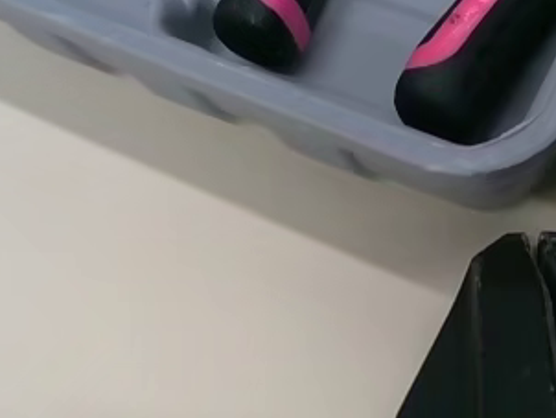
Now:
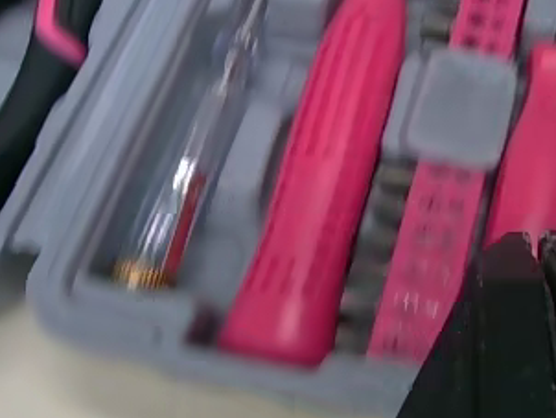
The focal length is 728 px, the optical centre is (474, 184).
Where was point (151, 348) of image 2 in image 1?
out of view
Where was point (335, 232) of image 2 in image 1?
out of view
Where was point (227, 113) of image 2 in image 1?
out of view
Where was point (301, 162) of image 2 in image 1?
out of view
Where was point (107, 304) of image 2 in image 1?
out of view
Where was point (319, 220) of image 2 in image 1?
out of view
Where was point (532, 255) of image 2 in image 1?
on the gripper
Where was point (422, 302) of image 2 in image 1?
out of view
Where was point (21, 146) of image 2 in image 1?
out of view
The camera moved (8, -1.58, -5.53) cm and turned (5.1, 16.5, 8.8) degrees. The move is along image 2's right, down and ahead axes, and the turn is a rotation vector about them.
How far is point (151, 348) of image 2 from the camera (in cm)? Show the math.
Match in image 1: out of view, so can't triangulate
Depth by eye ≈ 13.3 cm
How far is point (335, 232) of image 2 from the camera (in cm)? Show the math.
Match in image 1: out of view, so can't triangulate
Depth by eye ≈ 15.2 cm
